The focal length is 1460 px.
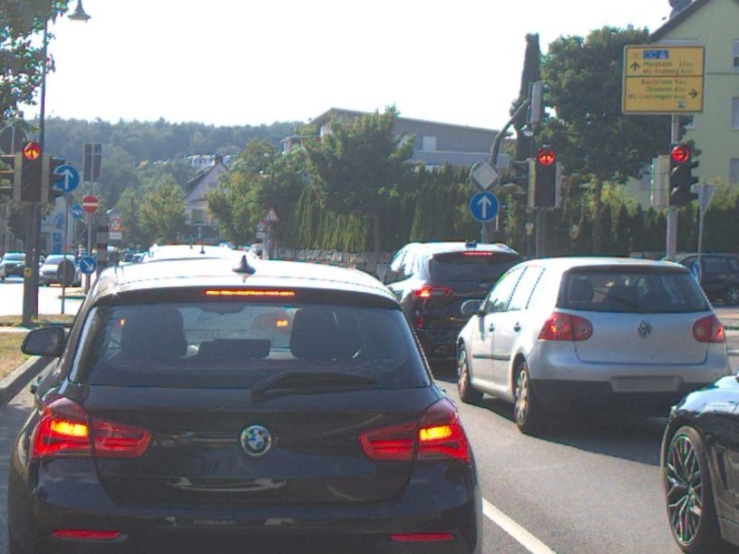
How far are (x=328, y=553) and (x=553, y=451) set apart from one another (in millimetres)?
6917

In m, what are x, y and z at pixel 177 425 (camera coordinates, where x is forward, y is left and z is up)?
(4.91, 0.65, -0.48)

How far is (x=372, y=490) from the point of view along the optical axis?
16.2ft

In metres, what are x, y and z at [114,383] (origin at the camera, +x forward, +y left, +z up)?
(4.92, 0.86, -0.35)

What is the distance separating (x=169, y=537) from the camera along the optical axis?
469cm

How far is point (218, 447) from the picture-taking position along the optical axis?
4.65m

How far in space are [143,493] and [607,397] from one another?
792 centimetres

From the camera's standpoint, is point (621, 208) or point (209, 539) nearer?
point (209, 539)

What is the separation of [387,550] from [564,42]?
52756 millimetres

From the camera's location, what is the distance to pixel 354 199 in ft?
204

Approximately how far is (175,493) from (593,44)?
52.6 meters

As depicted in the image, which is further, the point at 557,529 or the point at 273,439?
the point at 557,529

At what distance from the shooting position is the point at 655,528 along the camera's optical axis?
27.7 ft

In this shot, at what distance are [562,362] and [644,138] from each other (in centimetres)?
4245

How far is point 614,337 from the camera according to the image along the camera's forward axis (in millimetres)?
12359

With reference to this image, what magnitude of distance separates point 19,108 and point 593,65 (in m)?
41.9

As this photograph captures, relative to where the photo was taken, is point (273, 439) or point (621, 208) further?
point (621, 208)

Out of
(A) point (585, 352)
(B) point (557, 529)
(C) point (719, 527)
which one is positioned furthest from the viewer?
(A) point (585, 352)

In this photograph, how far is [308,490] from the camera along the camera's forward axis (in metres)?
4.86

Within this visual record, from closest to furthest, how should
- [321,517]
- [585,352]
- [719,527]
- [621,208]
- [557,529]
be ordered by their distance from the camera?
1. [321,517]
2. [719,527]
3. [557,529]
4. [585,352]
5. [621,208]

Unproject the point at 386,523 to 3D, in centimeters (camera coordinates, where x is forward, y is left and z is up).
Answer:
(483, -5, -77)

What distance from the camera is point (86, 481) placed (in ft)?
15.9

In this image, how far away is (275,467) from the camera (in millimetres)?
4850
